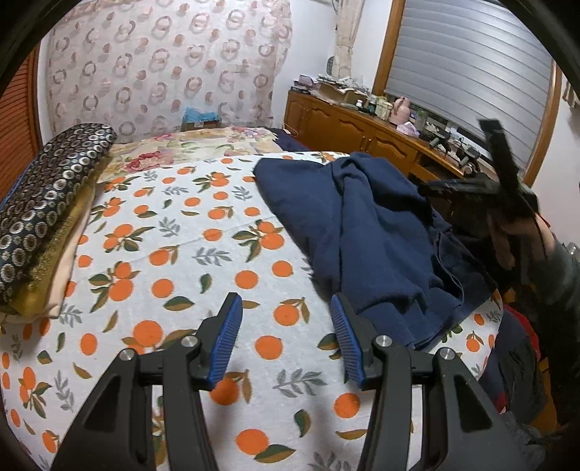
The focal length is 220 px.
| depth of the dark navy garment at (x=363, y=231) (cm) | 21.7 |
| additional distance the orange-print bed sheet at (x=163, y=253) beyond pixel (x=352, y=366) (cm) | 12.5 |
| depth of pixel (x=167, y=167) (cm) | 31.4 |
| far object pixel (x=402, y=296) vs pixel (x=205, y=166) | pixel (x=205, y=166) |
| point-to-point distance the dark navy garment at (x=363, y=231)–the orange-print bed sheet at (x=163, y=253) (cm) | 20.2 |
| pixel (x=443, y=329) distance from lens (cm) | 17.2 |
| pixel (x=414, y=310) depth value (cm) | 17.1 |
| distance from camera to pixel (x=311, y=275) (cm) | 21.4 |
